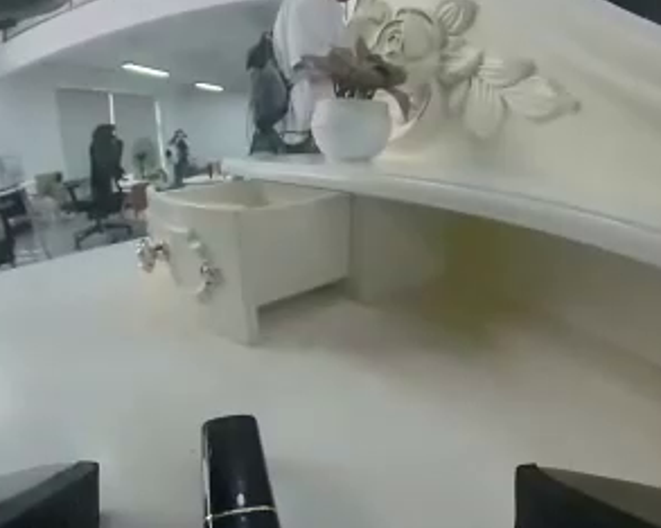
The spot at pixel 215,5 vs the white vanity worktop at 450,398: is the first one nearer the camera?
no
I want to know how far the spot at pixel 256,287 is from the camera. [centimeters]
About 18.4 centimeters from the camera.
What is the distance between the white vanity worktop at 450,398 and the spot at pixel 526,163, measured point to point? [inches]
Straight line: 7.0 inches.
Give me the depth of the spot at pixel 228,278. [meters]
It's 0.176 meters away.
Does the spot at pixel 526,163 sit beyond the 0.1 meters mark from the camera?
yes
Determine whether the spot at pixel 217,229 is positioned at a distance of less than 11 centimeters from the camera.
no
